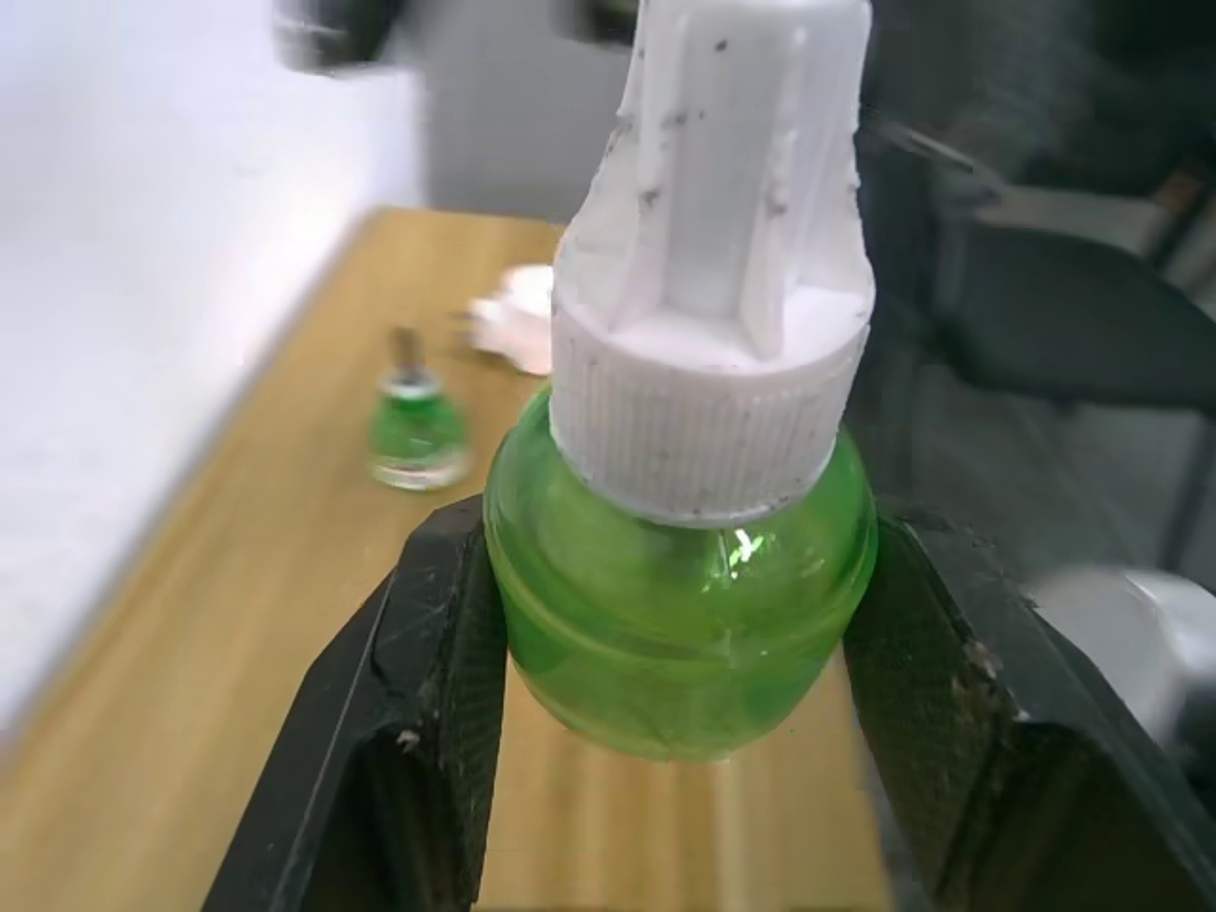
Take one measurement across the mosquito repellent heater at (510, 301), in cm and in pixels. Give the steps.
Real span: about 5.6 cm
Edge pixels: (509, 361), (511, 268)
Span in the image = sqrt((511 - 509)^2 + (361 - 268)^2) = 93 px
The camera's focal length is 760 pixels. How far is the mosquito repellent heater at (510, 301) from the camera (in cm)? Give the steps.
Distance = focal length * real span / span in the image = 760 * 5.6 / 93 = 45.8 cm
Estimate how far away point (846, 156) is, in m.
0.06
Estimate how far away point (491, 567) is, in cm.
7.7
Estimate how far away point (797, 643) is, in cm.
7.2
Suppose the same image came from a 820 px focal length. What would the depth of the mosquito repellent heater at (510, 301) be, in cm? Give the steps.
Distance = focal length * real span / span in the image = 820 * 5.6 / 93 = 49.4 cm
